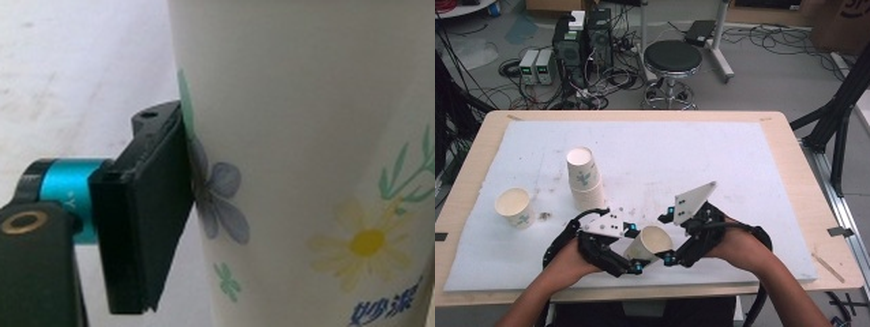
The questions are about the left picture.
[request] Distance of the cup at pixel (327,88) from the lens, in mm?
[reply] Looks like 66 mm.
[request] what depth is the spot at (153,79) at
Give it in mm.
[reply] Approximately 219 mm.
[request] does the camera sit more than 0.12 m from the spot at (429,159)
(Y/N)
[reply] N.
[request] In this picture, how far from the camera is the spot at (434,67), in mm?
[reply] 66 mm, roughly.
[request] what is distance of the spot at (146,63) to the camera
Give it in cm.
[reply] 22.5 cm from the camera.
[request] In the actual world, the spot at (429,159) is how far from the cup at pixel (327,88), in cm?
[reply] Around 2.5 cm.
